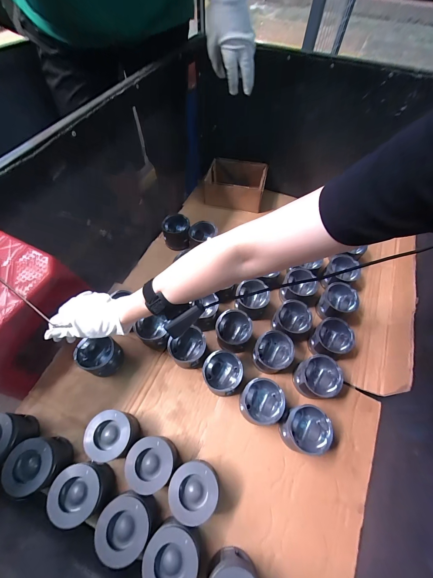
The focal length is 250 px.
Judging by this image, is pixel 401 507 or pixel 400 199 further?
pixel 401 507

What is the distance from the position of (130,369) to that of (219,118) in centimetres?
79.0

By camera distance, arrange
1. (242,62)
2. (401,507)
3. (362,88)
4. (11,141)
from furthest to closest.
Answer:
(11,141)
(362,88)
(242,62)
(401,507)

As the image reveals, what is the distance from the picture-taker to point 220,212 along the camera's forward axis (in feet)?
2.833

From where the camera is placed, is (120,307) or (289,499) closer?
(120,307)

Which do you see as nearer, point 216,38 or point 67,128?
point 67,128

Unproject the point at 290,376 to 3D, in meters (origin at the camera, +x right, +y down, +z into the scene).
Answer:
(0.174, 0.206, 0.582)

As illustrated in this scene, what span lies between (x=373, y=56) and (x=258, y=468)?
267.8cm

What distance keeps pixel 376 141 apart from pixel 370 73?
0.467ft

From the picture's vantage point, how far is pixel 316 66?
60.5 centimetres

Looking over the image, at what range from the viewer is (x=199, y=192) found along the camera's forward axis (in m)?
0.825

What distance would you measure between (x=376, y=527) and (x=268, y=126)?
1.093m

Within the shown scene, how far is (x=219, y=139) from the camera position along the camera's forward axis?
89.5cm

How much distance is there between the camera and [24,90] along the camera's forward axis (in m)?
0.597

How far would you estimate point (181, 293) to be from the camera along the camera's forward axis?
36.7 centimetres

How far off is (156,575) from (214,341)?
15.86 inches

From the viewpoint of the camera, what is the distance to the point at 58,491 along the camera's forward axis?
16.49 inches

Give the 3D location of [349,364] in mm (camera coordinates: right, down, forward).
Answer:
(320, 182, 594)

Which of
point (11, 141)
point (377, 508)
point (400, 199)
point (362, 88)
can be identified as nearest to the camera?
point (400, 199)

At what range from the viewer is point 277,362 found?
1.794 feet

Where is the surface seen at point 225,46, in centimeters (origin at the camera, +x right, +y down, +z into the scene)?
(1.7, -46.9, 47.8)

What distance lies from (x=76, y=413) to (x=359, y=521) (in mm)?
607

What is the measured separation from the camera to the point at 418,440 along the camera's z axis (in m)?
0.387
